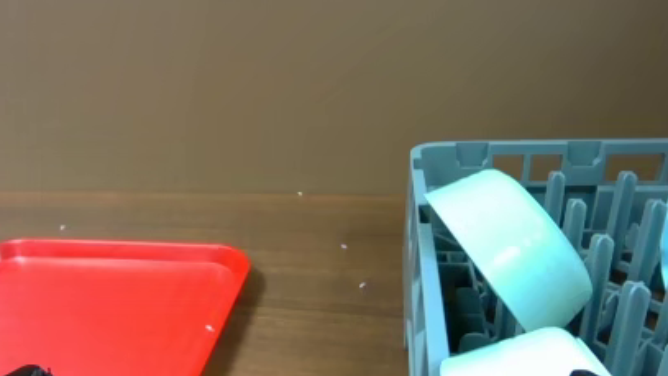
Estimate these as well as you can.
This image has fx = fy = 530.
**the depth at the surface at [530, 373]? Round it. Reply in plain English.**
Along the camera's viewing axis, the surface at [530, 373] is 8 in out.

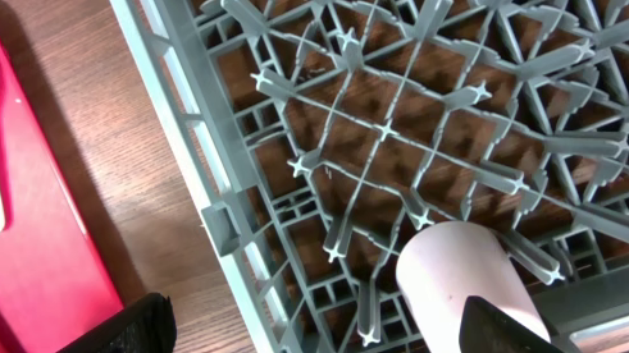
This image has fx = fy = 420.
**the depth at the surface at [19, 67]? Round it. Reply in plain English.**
Along the camera's viewing axis, the surface at [19, 67] is 14 in out.

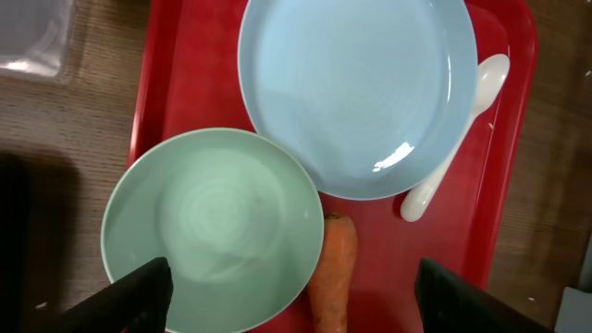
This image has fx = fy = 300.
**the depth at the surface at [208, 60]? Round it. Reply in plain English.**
Along the camera's viewing axis, the surface at [208, 60] is 8 in out.

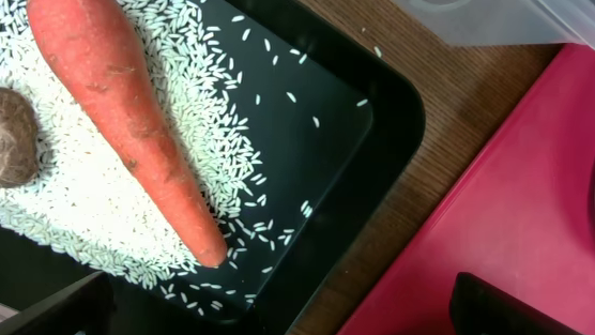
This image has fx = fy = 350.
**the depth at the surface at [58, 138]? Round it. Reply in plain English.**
Along the camera's viewing axis, the surface at [58, 138] is 7 in out.

